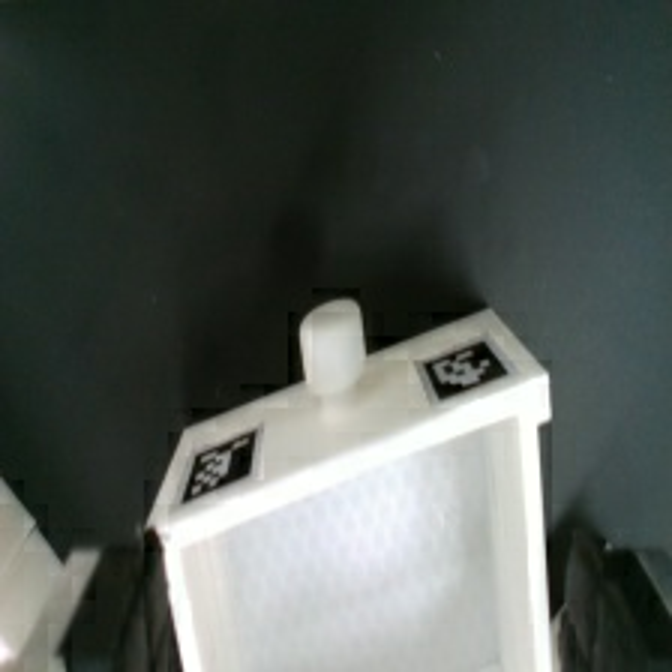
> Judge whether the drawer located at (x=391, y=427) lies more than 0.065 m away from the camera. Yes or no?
Yes
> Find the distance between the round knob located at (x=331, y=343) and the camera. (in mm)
Roughly 135 mm
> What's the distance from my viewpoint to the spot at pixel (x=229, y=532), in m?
Roughly 0.170 m
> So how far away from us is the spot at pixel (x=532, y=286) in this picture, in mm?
Roughly 165 mm
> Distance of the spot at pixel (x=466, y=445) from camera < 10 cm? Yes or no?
No
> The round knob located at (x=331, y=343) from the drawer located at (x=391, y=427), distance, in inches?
Roughly 0.9 in
